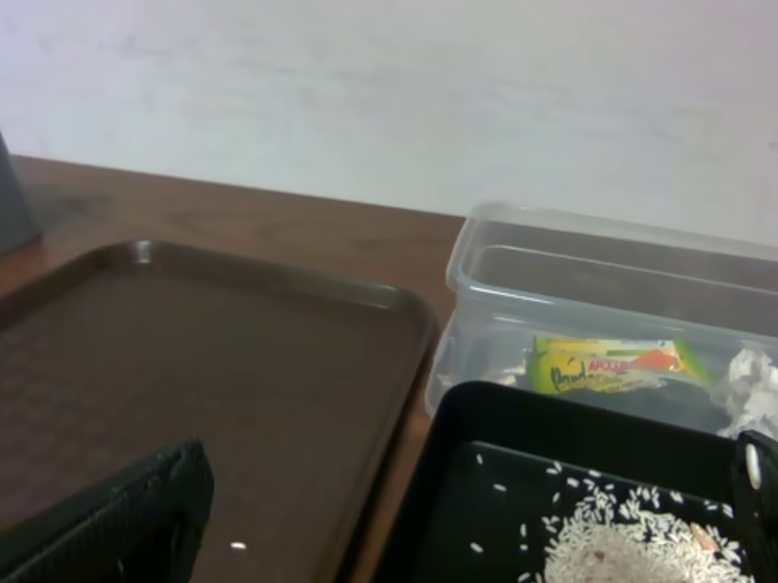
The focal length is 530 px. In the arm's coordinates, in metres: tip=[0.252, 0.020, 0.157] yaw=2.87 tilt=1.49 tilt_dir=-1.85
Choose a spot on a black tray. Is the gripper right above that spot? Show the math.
Black tray: pixel (522, 428)
Going straight down, the gripper lands: below the picture
Gap right in the picture ≈ 0.049 m
Gap up in the picture ≈ 0.167 m
Picture right, in the arm's axes = (cos(yaw), sin(yaw)) = (cos(2.87), sin(2.87)) = (-0.963, 0.268)
Picture up, in the arm's axes = (-sin(yaw), cos(yaw)) = (-0.268, -0.963)
Move = gap right × picture right + gap up × picture up = 0.049 × (-0.963, 0.268) + 0.167 × (-0.268, -0.963) = (-0.092, -0.148) m
Goal = tip + move = (0.252, 0.020) + (-0.092, -0.148) = (0.160, -0.128) m
Length of the move = √((-0.092)² + (-0.148)²) = 0.174 m
Lined up (within 0.02 m)? 0.174 ≥ 0.02, so no
